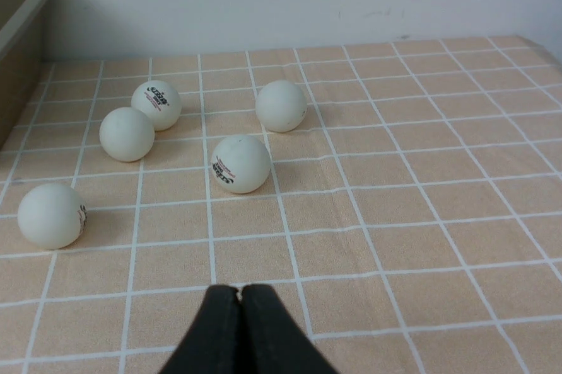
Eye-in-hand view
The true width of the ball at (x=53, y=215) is 39 mm.
